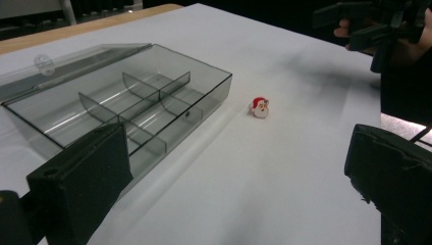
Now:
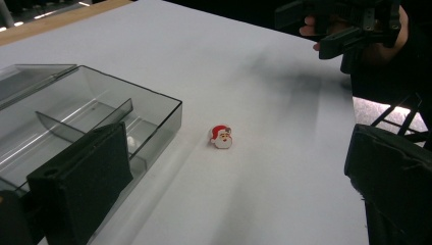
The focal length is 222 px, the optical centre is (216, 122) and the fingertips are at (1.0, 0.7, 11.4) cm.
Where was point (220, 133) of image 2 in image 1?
[259, 103]
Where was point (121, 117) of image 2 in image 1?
[177, 88]
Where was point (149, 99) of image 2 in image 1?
[205, 72]
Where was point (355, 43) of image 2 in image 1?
[382, 38]
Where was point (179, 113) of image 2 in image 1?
[228, 84]
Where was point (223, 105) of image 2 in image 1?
[261, 88]
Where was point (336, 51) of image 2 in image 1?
[365, 44]
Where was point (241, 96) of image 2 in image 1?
[277, 84]
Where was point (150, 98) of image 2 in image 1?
[206, 71]
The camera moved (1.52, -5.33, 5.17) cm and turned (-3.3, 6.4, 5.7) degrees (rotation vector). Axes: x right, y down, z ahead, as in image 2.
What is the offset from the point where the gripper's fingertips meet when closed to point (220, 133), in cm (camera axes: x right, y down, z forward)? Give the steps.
In image 1: (259, 103)
Lens distortion: small
Corrected for the turn = (259, 103) rotated by (3.3, -6.4, -5.7) degrees = (231, 87)
Disparity in y = 87 - 133 = -46 px
Pixels from centre = 87 - 122 = -35 px
Depth = (focal length * move down - pixels from centre * move ahead) / disparity = (222 * (-5.33) - (-35) * 5.17) / (-46) = (-1183.26 - (-180.95)) / (-46) = -1002.31 / (-46) = 21.8 cm
Right of the camera = (x - centre x) * depth / focal length = (220 - 216) * 21.8 / 222 = 0.4 cm
Down from the camera = (y - centre y) * depth / focal length = (133 - 122) * 21.8 / 222 = 1.1 cm
From the fingertips = (right, down, depth) - fingertips = (0.4, 1.1, 21.8) - (1.0, 0.7, 11.4) = (-0.6, 0.4, 10.4) cm
Would closing now pinch that exact spot? no
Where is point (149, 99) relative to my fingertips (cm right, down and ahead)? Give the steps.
In image 1: (205, 72)
Lens distortion: small
Corrected for the turn = (205, 72) rotated by (3.3, -6.4, -5.7) degrees = (174, 60)
Disparity in y = 60 - 99 = -39 px
Pixels from centre = 60 - 122 = -62 px
Depth = (focal length * move down - pixels from centre * move ahead) / disparity = (222 * (-5.33) - (-62) * 5.17) / (-39) = (-1183.26 - (-320.54)) / (-39) = -862.72 / (-39) = 22.1 cm
Right of the camera = (x - centre x) * depth / focal length = (149 - 216) * 22.1 / 222 = -6.7 cm
Down from the camera = (y - centre y) * depth / focal length = (99 - 122) * 22.1 / 222 = -2.3 cm
From the fingertips = (right, down, depth) - fingertips = (-6.7, -2.3, 22.1) - (1.0, 0.7, 11.4) = (-7.7, -3.0, 10.7) cm
Would closing now pinch that exact spot? no
